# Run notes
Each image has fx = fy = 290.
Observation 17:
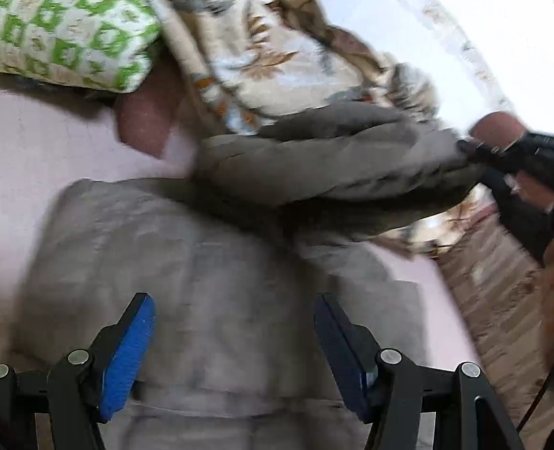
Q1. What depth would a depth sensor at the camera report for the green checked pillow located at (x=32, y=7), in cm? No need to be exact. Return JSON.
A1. {"value_cm": 18}

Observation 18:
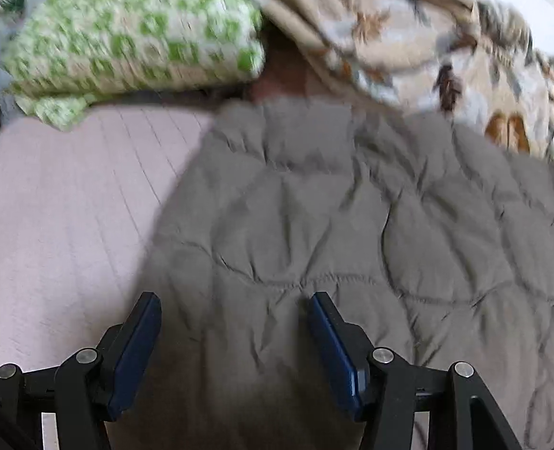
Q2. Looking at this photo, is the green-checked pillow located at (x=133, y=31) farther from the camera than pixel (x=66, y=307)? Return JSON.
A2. {"value": true}

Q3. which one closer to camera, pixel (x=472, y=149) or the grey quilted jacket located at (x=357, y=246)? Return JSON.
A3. {"value": "grey quilted jacket located at (x=357, y=246)"}

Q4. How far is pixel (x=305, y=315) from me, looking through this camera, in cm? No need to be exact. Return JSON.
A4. {"value_cm": 13}

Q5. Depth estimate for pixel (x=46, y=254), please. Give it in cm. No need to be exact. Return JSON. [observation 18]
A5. {"value_cm": 22}

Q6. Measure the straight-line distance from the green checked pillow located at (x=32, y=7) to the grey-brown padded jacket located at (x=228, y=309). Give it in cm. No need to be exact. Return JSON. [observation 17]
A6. {"value_cm": 41}

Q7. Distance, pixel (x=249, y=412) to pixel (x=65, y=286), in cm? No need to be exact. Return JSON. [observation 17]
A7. {"value_cm": 16}

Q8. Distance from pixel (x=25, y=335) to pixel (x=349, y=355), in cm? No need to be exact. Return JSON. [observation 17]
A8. {"value_cm": 20}

